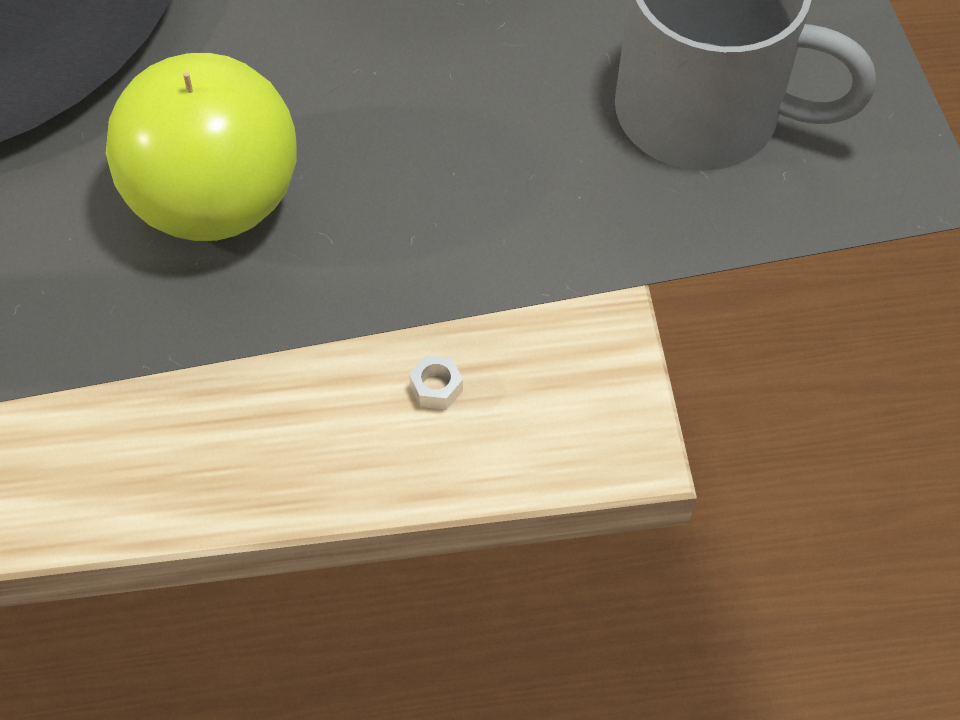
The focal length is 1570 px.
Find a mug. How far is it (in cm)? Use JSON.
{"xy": [720, 86], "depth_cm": 66.2}
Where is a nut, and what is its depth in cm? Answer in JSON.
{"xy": [431, 370], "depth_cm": 65.1}
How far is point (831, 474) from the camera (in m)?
1.636
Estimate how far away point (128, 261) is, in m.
0.682
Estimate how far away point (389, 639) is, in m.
1.537
